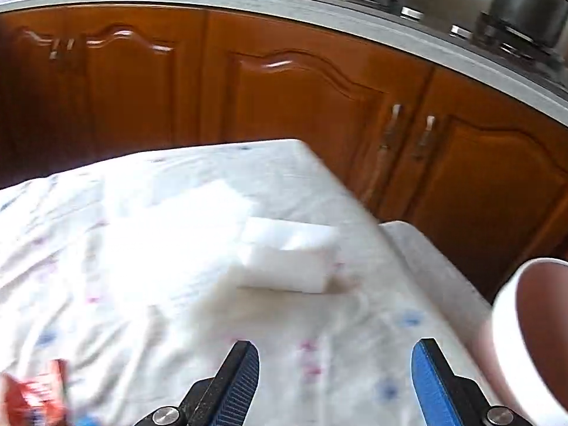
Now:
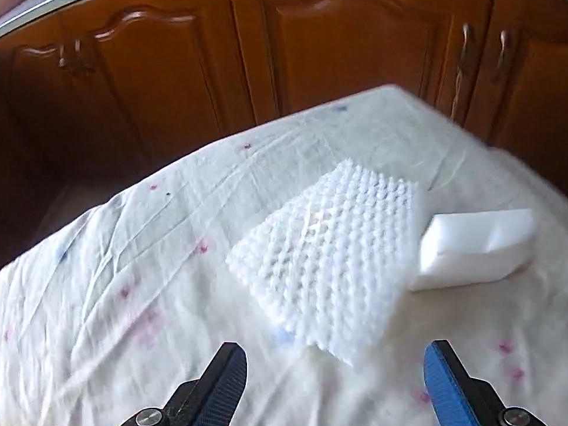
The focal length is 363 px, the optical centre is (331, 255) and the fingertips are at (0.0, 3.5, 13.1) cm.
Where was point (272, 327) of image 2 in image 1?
[130, 286]
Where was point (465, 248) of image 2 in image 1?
[267, 243]
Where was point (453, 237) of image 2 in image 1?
[261, 234]
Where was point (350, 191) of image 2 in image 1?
[211, 201]
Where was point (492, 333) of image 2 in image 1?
[298, 332]
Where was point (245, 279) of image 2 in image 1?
[124, 250]
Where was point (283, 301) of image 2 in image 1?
[142, 270]
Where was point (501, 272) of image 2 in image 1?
[309, 279]
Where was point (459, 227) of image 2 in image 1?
[268, 228]
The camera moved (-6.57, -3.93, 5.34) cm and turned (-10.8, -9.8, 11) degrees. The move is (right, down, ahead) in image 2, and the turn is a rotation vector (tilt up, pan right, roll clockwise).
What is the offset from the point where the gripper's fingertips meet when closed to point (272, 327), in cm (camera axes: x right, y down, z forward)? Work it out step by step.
Same point in image 1: (130, 286)
Lens distortion: too large to triangulate
Estimated depth ≈ 19.5 cm
Right of the camera = (x - centre x) × depth / focal length = (272 - 331) × 19.5 / 363 = -3.2 cm
Down from the camera = (y - centre y) × depth / focal length = (327 - 255) × 19.5 / 363 = 3.9 cm
Offset = (right, down, depth) - fingertips = (-3.2, 3.9, 19.5) - (0.0, 3.5, 13.1) = (-3.2, 0.4, 6.4) cm
Would the fingertips close on that exact spot? no
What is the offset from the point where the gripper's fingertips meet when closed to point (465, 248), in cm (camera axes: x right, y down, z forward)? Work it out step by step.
Same point in image 1: (267, 243)
Lens distortion: small
Corrected for the turn = (267, 243) rotated by (10.8, 9.8, -11) degrees = (321, 181)
Disparity in x = 321 - 465 = -144 px
Pixels from centre = 321 - 331 = -10 px
Depth = (focal length × move right - pixels from centre × move ahead) / disparity = (363 × (-6.57) - (-10) × 5.34) / (-144) = (-2384.91 - (-53.4)) / (-144) = -2331.51 / (-144) = 16.2 cm
Right of the camera ≈ 6.3 cm
Down from the camera ≈ -0.3 cm
Offset = (right, down, depth) - fingertips = (6.3, -0.3, 16.2) - (0.0, 3.5, 13.1) = (6.3, -3.8, 3.1) cm
Would the fingertips close on that exact spot? no
